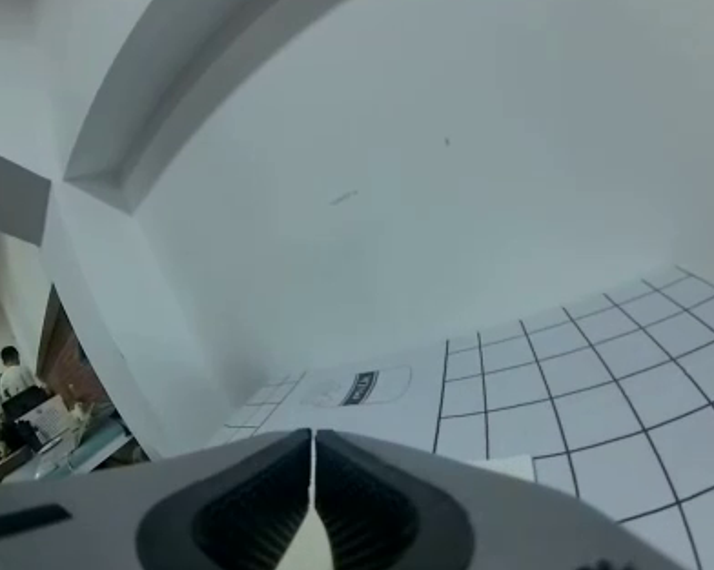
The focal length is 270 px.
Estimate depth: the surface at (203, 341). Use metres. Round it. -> 0.65 metres
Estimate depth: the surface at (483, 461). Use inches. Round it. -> 8 inches
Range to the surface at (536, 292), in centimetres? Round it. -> 38 centimetres
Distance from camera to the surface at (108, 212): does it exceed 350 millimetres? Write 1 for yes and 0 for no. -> 1
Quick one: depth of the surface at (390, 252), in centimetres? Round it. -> 43 centimetres
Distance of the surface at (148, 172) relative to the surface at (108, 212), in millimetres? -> 164 millimetres
